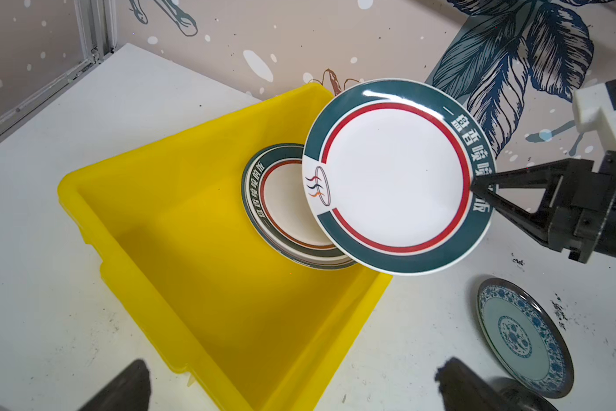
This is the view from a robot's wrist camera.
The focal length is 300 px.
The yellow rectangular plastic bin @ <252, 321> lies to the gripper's left.
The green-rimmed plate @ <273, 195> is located thirty-one centimetres from the end effector's fingertips.
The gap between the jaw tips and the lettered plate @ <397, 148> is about twenty-eight centimetres.
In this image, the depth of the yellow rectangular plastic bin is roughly thirty-one centimetres.
